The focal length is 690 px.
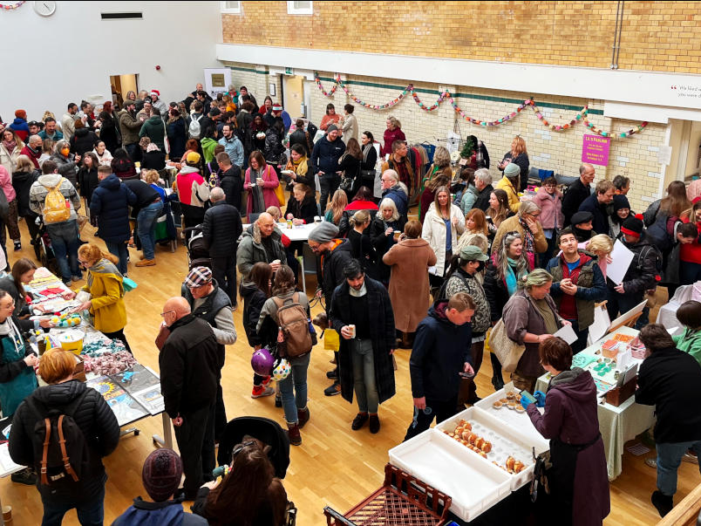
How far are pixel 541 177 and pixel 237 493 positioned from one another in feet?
32.2

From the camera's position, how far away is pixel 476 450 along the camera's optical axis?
14.6 feet

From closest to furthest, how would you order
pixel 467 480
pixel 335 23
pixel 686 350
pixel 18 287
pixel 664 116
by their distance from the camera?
pixel 467 480 → pixel 686 350 → pixel 18 287 → pixel 664 116 → pixel 335 23

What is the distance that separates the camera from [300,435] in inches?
237

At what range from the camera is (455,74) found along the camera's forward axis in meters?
13.2

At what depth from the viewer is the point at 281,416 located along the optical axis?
637cm

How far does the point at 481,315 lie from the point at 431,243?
1870 millimetres

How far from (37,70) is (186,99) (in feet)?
11.9

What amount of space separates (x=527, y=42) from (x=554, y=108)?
132 centimetres

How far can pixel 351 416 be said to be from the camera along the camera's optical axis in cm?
636

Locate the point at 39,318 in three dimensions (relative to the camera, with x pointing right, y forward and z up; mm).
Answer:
(-2770, 6267, -498)

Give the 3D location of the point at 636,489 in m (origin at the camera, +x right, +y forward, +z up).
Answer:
(2.21, 5.27, -1.75)

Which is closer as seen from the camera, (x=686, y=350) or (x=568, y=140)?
(x=686, y=350)

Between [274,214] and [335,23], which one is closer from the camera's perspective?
[274,214]

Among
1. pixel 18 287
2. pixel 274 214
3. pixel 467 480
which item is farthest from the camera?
pixel 274 214

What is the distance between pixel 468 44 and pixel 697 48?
4480 mm

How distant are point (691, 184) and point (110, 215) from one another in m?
7.54

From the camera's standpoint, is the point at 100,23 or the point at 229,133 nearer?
the point at 229,133

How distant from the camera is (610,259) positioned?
644 cm

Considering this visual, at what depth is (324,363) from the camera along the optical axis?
7.40 meters

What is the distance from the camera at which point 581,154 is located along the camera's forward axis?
11.4m

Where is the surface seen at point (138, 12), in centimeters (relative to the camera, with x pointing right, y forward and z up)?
(-568, 1874, 671)

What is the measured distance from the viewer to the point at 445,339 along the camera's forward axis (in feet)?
16.0
